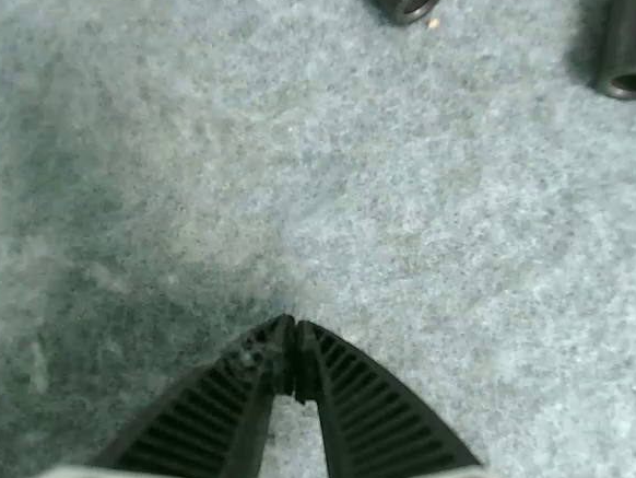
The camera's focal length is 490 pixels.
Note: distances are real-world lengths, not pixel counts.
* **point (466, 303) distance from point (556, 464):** 47 mm
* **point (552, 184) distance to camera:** 138 mm
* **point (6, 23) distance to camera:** 152 mm
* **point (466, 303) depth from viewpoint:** 136 mm
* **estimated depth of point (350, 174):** 141 mm
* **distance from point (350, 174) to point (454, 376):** 63 mm
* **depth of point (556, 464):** 129 mm
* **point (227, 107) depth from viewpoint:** 145 mm
